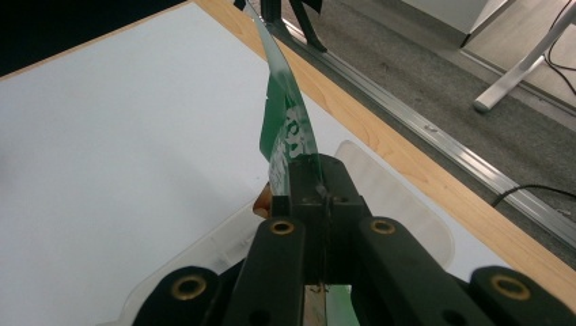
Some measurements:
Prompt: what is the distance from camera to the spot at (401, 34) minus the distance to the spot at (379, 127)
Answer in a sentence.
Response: Along the depth axis, the spot at (401, 34) lies beyond the spot at (379, 127) by 1.06m.

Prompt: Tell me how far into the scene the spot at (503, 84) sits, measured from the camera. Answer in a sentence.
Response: The spot at (503, 84) appears at a camera distance of 1.24m.

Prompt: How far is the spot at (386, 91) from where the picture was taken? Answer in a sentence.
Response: Looking through the camera, the spot at (386, 91) is about 1.27m away.

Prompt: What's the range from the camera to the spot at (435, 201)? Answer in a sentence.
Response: From the viewpoint of this photo, the spot at (435, 201) is 0.35m away.

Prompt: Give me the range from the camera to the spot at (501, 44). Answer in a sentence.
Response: Relative to the camera, the spot at (501, 44) sits at a depth of 1.44m.

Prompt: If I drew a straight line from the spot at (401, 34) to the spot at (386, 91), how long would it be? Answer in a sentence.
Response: The spot at (401, 34) and the spot at (386, 91) sit about 0.41m from each other.

